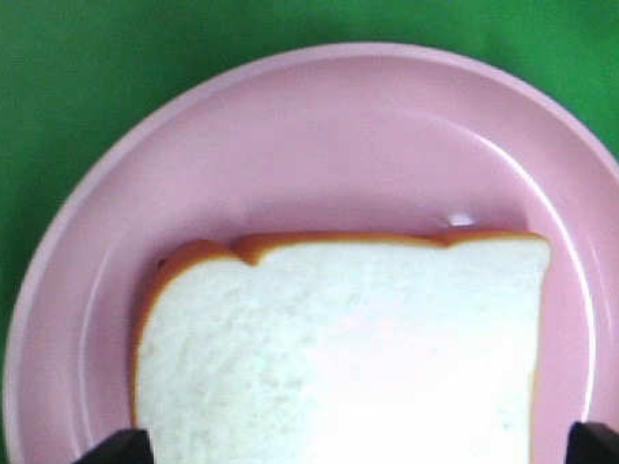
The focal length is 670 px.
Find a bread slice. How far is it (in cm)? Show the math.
Location: (335, 381)
Edges: (133, 392), (532, 389)
Apparent size = sqrt((532 - 133)**2 + (392 - 389)**2) = 399 px
Physical size ~ 12.6 cm
Distance from the camera = focal length * physical size / apparent size = 670 * 12.6 / 399 = 21.2 cm
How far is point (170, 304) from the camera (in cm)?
19.1
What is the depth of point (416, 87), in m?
0.20
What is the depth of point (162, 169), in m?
0.18
